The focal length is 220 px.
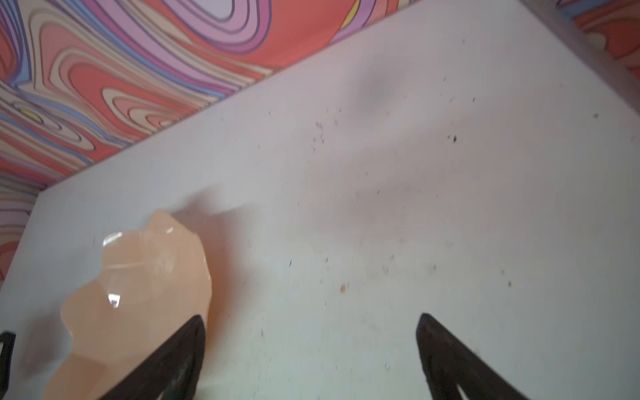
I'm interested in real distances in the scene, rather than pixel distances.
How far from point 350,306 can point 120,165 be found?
610 mm

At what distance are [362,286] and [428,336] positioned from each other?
166 mm

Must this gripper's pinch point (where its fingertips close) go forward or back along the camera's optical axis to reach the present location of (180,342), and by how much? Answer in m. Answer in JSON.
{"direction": "back", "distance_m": 0.017}

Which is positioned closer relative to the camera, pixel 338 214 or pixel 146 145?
pixel 338 214

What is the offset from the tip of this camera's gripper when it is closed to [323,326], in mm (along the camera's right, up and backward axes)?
(13, -82, -151)

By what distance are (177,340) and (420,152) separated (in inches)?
11.32

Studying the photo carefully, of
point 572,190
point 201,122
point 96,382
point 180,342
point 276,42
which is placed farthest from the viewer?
point 201,122

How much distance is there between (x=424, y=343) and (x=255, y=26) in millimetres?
461

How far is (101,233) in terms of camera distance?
47.1cm

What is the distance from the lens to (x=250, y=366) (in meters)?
0.257

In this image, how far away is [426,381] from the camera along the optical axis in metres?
0.087

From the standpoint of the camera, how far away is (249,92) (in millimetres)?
447

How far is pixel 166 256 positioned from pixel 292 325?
0.708ft

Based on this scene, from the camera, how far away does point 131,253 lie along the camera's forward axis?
33.3 centimetres

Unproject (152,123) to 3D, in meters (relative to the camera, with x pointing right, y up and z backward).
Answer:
(-0.380, 0.164, -0.531)

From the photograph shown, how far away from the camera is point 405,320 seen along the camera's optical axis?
221 mm

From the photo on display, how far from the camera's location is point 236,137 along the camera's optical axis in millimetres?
412

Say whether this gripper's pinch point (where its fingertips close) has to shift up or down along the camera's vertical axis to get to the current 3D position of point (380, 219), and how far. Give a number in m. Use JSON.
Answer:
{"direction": "up", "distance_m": 0.025}

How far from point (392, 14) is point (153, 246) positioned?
52.5cm

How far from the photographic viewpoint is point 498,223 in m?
0.223

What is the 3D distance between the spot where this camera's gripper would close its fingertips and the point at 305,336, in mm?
180

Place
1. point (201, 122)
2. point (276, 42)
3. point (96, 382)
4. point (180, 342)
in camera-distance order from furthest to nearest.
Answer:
point (201, 122)
point (276, 42)
point (96, 382)
point (180, 342)

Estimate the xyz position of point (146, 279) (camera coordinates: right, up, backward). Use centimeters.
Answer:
(-25.4, -11.7, -34.2)

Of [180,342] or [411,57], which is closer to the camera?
[180,342]

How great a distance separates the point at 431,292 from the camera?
0.222m

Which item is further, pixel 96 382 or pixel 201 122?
pixel 201 122

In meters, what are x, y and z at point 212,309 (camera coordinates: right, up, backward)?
(-0.135, -0.141, -0.302)
